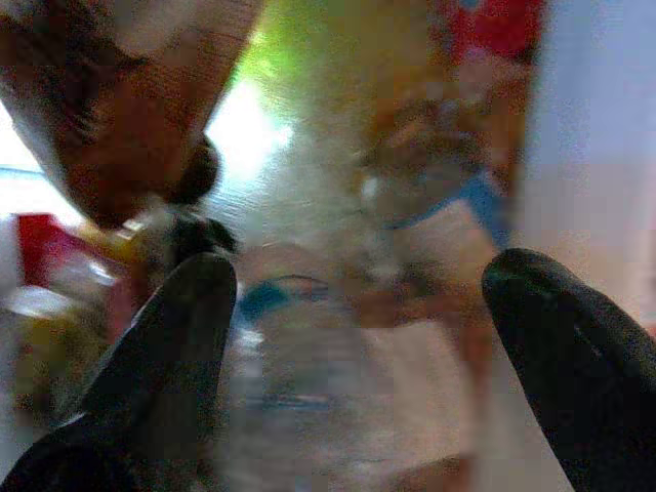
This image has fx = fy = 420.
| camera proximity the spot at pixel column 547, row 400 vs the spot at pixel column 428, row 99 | the spot at pixel column 547, row 400 |
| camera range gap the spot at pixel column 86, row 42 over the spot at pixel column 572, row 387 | 0.140 m |
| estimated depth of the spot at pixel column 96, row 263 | 0.319 m |
